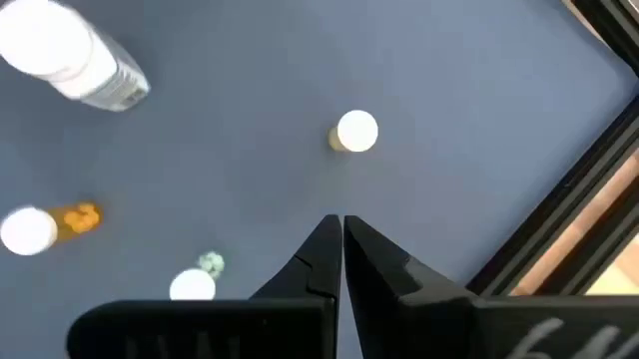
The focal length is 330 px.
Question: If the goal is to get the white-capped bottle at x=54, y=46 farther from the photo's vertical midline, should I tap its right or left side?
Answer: right

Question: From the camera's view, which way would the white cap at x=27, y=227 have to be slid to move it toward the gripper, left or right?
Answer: right

